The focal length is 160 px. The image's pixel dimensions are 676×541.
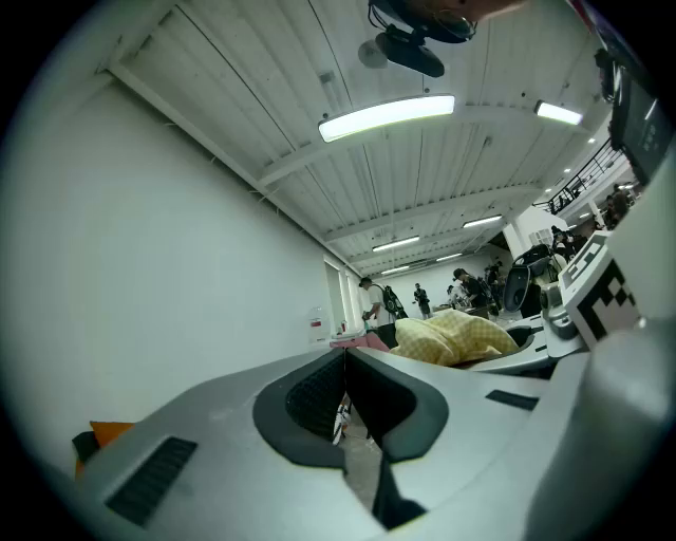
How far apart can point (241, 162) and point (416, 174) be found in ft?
7.198

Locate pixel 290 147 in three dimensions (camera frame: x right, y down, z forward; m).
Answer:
(-0.485, -1.242, 1.347)

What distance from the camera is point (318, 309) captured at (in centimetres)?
198.4

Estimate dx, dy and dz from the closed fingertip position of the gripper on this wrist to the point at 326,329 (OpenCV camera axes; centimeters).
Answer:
(-15.8, 69.9, 182.0)

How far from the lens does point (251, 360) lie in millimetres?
1131

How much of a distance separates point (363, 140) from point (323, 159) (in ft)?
1.748

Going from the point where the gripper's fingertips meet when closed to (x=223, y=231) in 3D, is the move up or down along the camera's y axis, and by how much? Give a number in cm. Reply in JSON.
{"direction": "up", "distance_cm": 37.9}

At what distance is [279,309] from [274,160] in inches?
64.21

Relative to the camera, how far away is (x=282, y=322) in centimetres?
165.6

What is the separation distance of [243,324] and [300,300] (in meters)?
0.987

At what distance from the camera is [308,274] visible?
8.462 feet

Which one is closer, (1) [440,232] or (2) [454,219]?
(2) [454,219]

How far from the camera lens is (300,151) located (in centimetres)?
135.5

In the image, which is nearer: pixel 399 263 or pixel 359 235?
pixel 359 235

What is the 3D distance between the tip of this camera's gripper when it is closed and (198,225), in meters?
1.417

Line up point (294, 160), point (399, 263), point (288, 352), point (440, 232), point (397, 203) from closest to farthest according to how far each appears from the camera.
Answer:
point (294, 160) < point (288, 352) < point (397, 203) < point (440, 232) < point (399, 263)

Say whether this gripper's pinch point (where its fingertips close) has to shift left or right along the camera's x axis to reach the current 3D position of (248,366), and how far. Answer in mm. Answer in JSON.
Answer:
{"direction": "left", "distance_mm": 745}

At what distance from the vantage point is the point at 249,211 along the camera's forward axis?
5.075 feet

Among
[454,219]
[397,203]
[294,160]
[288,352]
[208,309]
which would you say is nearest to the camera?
[208,309]

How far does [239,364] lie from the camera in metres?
1.011

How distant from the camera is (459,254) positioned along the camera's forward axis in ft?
14.145

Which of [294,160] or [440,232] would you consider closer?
[294,160]

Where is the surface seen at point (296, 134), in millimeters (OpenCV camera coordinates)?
(-407, -1294, 1228)

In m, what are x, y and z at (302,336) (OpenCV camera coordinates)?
(-0.467, 0.867, 1.939)

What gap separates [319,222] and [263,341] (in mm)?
2133

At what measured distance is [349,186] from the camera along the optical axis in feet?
6.717

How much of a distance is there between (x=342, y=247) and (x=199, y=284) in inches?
127.35
